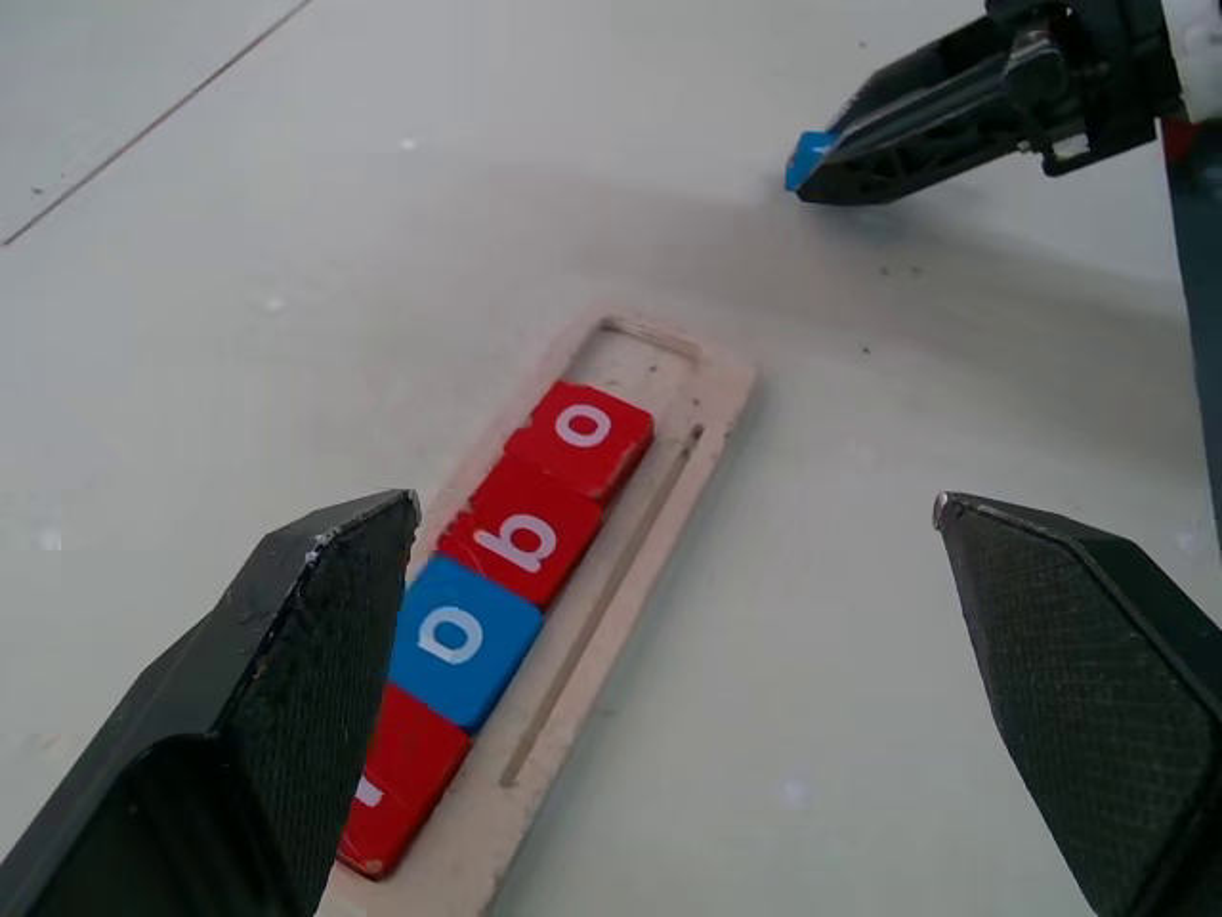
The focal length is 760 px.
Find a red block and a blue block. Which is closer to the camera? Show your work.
Red block: at (587, 438), depth ≈ 20.5 cm
Blue block: at (464, 635), depth ≈ 17.4 cm
Compare the depths: 17.4 < 20.5
Answer: blue block
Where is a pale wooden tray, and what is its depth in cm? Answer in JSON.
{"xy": [680, 377], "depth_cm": 22.7}
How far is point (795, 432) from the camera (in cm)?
21.8
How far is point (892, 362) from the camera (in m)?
0.234
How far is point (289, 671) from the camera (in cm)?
6.7
